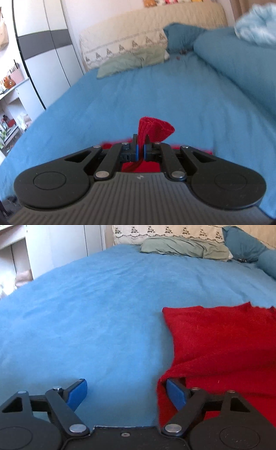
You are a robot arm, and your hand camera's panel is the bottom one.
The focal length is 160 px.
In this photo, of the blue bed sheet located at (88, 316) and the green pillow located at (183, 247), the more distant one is the green pillow.
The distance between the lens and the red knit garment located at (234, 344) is 16.8 cm.
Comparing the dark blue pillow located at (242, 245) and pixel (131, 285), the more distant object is the dark blue pillow located at (242, 245).
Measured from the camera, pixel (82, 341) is 19.8 cm away.
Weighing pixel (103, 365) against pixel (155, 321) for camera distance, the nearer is pixel (103, 365).
